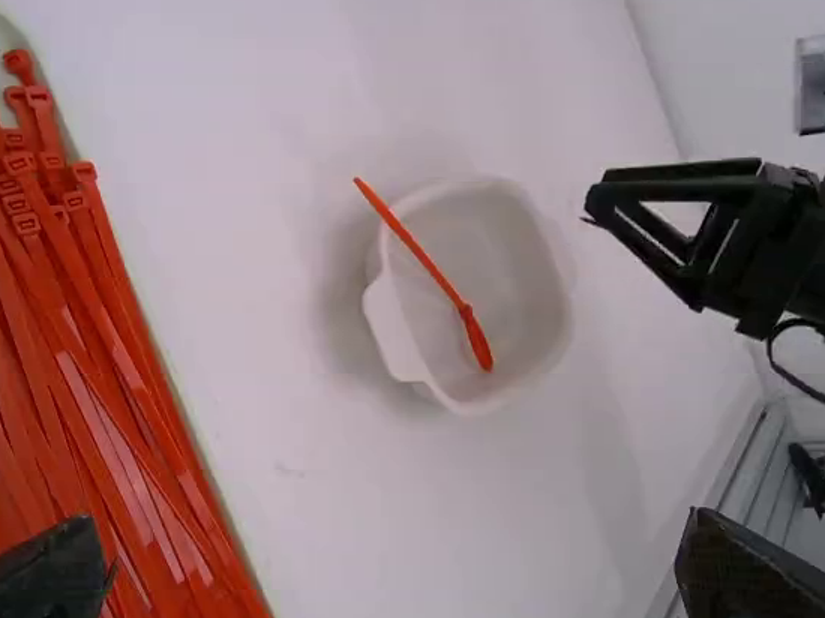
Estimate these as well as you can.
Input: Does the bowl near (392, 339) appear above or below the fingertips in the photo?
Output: Above
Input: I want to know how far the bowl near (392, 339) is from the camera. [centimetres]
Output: Approximately 32.0 cm
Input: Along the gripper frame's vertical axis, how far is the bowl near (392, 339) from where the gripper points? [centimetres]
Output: Down: 7.2 cm
